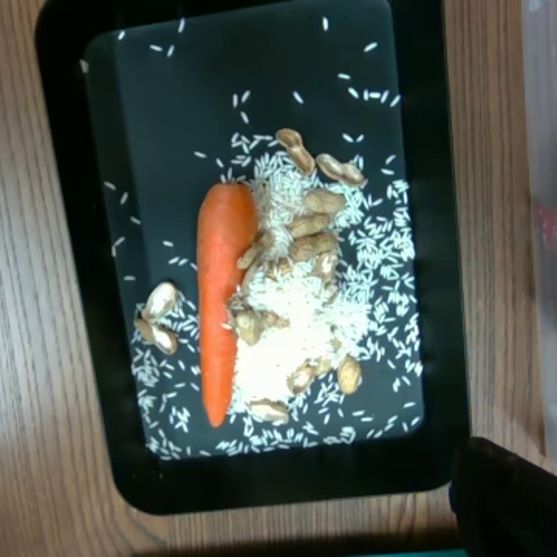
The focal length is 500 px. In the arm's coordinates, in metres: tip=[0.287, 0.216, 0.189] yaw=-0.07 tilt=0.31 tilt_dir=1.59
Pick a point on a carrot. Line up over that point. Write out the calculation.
Carrot: pixel (223, 294)
Going straight down, the gripper lands at: (223, 298)
Offset right in the image ≈ 0.000 m
Offset up in the image ≈ 0.002 m
Image right, in the arm's axes = (cos(yaw), sin(yaw)) = (cos(-0.07), sin(-0.07)) = (0.998, -0.070)
Image up, in the arm's axes = (-sin(yaw), cos(yaw)) = (0.070, 0.998)
Move = offset right · image right + offset up · image up = 0.000 · (0.998, -0.070) + 0.002 · (0.070, 0.998) = (0.000, 0.002) m
Goal = tip + move = (0.287, 0.216) + (0.000, 0.002) = (0.287, 0.218) m
Distance to move = √(0.000² + 0.002²) = 0.002 m
Already lined up (within 0.02 m)? 0.002 < 0.02, so yes
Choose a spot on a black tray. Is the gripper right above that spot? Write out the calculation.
Black tray: pixel (88, 232)
Going straight down, the gripper lands at: (223, 298)
Offset right in the image ≈ -0.075 m
Offset up in the image ≈ 0.033 m
Image right, in the arm's axes = (cos(yaw), sin(yaw)) = (cos(-0.07), sin(-0.07)) = (0.998, -0.070)
Image up, in the arm's axes = (-sin(yaw), cos(yaw)) = (0.070, 0.998)
Move = offset right · image right + offset up · image up = -0.075 · (0.998, -0.070) + 0.033 · (0.070, 0.998) = (-0.073, 0.038) m
Goal = tip + move = (0.287, 0.216) + (-0.073, 0.038) = (0.214, 0.254) m
Distance to move = √((-0.073)² + 0.038²) = 0.082 m
Lined up (within 0.02 m)? 0.082 ≥ 0.02, so no
